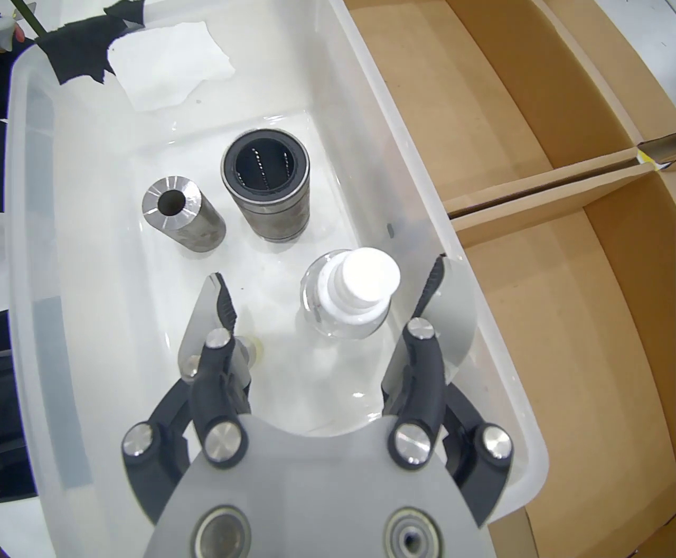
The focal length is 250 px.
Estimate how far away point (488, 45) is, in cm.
25.3
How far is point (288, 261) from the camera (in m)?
0.206
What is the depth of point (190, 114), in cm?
20.3
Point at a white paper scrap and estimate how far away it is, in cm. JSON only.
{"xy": [168, 64], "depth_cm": 16.1}
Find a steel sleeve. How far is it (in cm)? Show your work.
Pixel: (183, 215)
Opposite edges: (170, 237), (200, 191)
Span in pixels = sqrt((200 - 170)^2 + (237 - 191)^2) = 55 px
Actual span: about 3.6 cm
Depth = focal length * actual span / span in pixels = 250 * 3.6 / 55 = 16.4 cm
